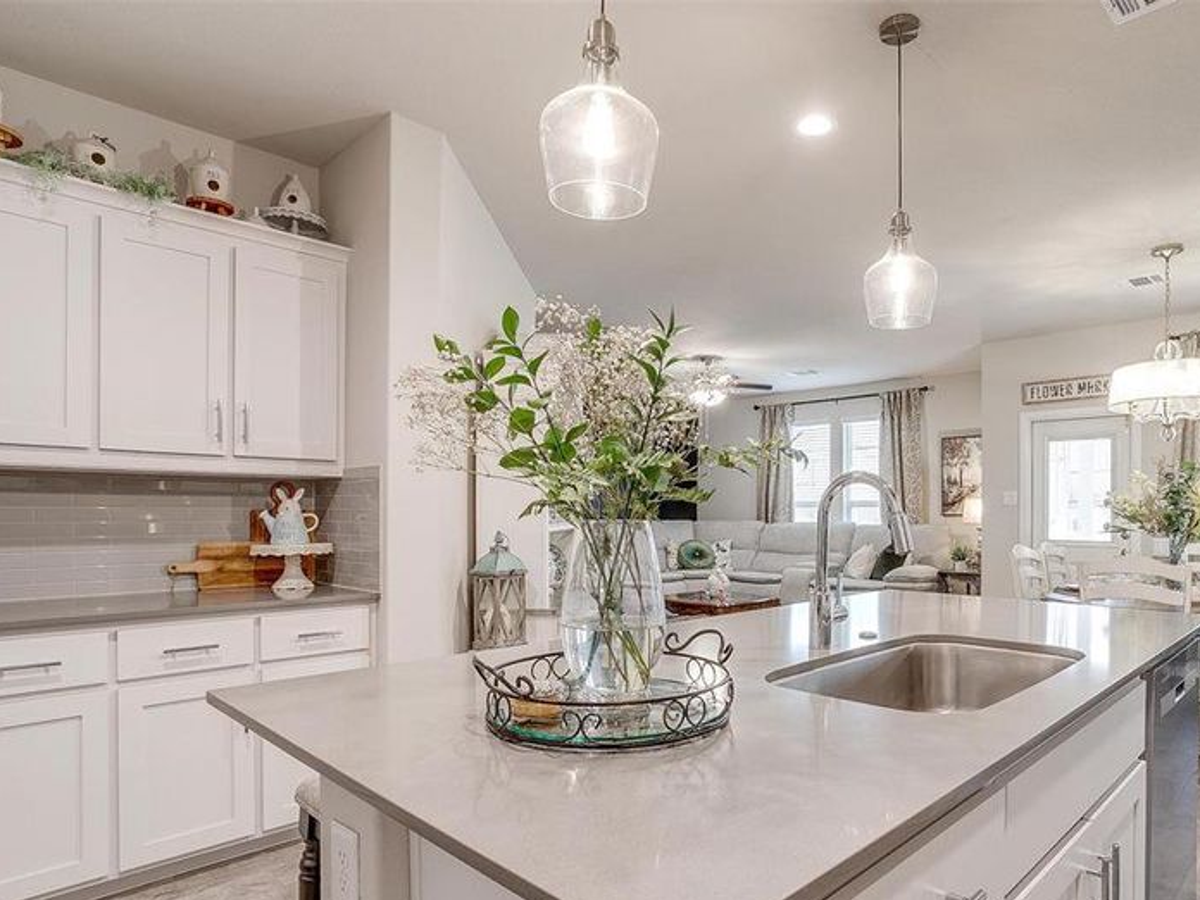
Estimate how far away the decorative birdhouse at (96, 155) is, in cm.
258.6
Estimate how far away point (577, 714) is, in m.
1.07
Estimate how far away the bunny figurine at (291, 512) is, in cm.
305.7
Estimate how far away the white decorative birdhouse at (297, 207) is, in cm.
302.0
